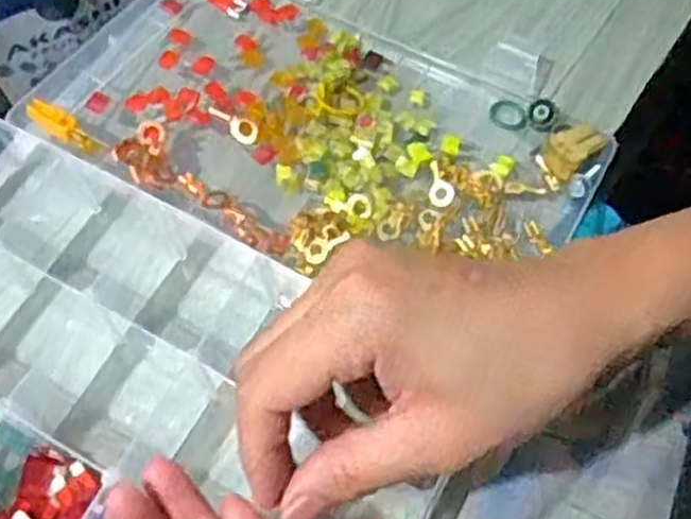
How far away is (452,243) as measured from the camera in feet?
1.296

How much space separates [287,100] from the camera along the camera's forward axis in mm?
437

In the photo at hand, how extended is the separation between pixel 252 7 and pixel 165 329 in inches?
7.76

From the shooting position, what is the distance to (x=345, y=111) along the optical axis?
1.409 feet

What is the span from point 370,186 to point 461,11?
14.4 cm

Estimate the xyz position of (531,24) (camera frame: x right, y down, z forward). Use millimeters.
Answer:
(108, -136, 480)

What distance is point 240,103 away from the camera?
0.430 m

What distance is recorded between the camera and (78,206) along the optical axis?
1.398 feet

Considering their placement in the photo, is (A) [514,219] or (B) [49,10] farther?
(B) [49,10]

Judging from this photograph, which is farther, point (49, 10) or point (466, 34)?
point (49, 10)

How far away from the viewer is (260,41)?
0.470 metres

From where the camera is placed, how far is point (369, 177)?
406 millimetres

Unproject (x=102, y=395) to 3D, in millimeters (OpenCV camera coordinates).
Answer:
(-114, 63, 390)

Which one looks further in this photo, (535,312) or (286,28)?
(286,28)

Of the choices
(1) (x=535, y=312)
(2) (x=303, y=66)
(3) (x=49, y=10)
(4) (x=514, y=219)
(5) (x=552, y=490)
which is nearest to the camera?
(1) (x=535, y=312)

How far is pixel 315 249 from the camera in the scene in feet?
1.264

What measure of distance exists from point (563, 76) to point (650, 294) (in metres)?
0.227

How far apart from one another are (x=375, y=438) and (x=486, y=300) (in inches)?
2.17

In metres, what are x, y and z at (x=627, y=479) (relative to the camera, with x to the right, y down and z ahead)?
(0.115, 0.090, 0.346)

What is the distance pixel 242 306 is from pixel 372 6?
195 millimetres

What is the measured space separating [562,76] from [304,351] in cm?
28.6

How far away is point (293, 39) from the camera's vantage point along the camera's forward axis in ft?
1.545

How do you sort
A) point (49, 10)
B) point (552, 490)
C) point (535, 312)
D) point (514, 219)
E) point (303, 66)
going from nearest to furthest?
point (535, 312) → point (552, 490) → point (514, 219) → point (303, 66) → point (49, 10)
